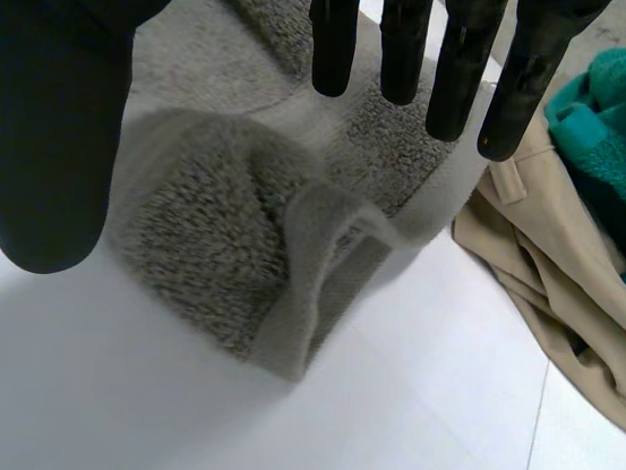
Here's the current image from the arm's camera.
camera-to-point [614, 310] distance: 8.7 in
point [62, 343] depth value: 4.8 in
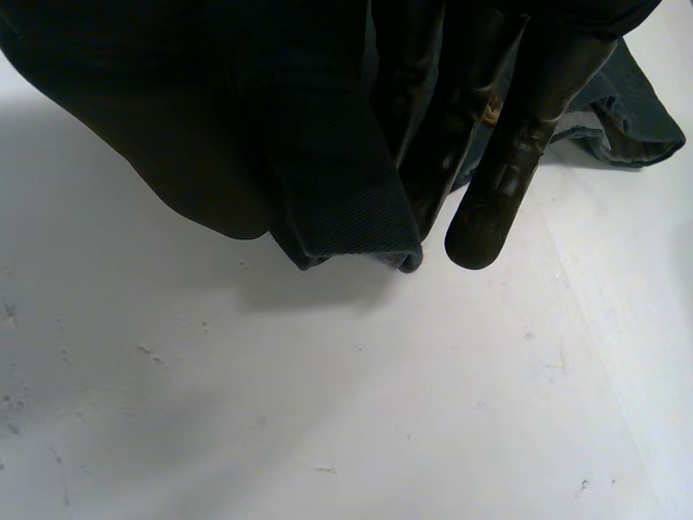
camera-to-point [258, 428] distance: 4.8 in
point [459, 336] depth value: 6.8 in
